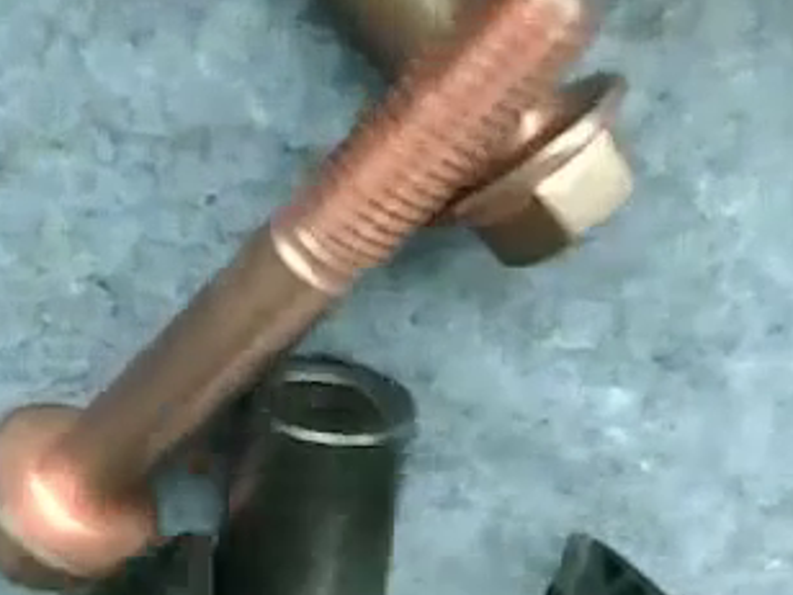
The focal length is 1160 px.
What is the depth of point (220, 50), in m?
0.108
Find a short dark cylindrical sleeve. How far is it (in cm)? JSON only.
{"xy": [307, 547], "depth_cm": 11.0}
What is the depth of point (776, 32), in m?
0.106
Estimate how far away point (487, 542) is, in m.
0.127
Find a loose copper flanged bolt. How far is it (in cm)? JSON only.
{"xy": [297, 284], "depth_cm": 9.9}
